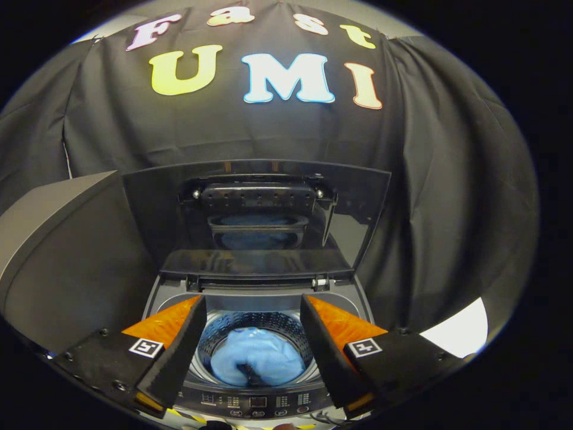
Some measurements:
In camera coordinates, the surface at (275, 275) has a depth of 0.324 m.
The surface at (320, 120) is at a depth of 0.676 m.
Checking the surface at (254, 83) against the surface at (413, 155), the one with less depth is the surface at (254, 83).
